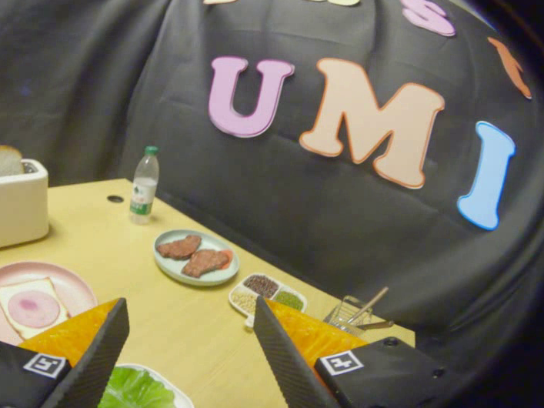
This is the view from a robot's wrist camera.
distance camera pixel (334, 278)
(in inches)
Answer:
Looks like 26in.
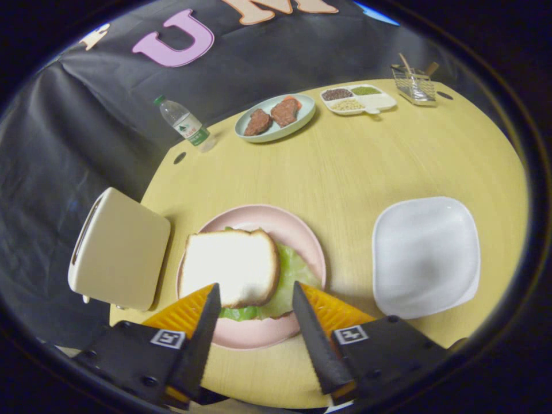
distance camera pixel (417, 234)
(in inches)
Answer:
Looks like 6in.
